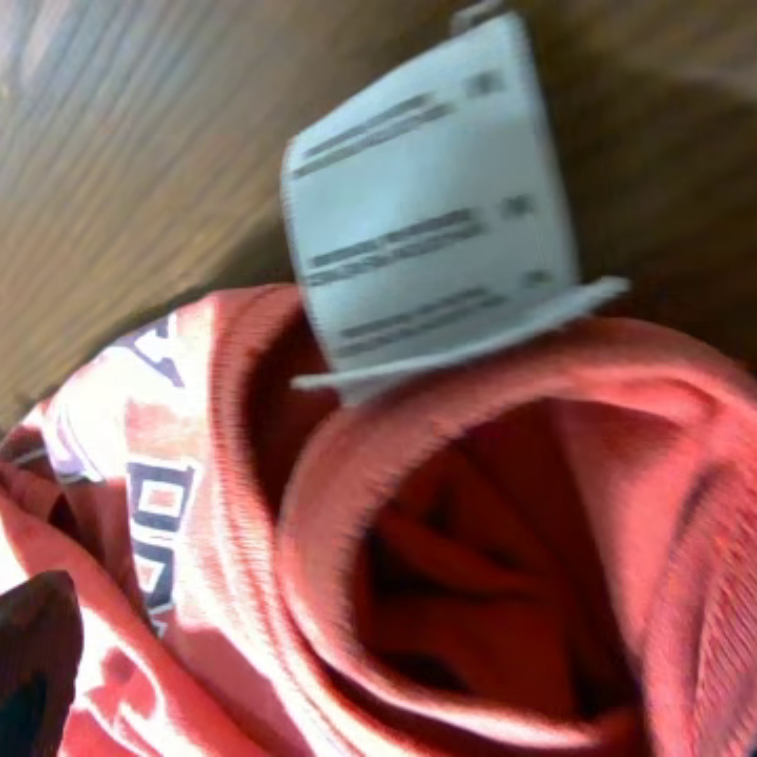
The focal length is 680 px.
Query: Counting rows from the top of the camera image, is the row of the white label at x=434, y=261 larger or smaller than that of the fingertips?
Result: smaller
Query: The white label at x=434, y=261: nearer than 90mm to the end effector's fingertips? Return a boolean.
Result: true
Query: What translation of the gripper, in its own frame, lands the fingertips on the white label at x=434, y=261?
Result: 0.5cm right, then 4.9cm up, then 1.0cm forward
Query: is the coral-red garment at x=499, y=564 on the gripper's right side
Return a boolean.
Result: true
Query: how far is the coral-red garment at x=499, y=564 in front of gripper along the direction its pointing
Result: 1.1cm
